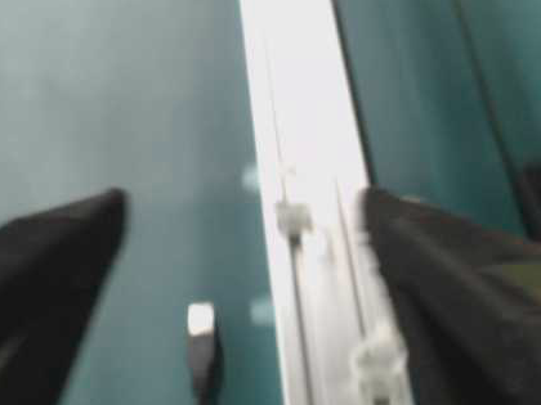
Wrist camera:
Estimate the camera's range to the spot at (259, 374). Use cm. 42.7 centimetres.
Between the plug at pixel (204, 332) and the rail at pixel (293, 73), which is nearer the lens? The plug.
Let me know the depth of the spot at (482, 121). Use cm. 51.7 centimetres.
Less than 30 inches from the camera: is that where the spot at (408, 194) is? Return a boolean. True
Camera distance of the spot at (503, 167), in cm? 49.5 centimetres.
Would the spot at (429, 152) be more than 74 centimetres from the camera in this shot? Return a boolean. False
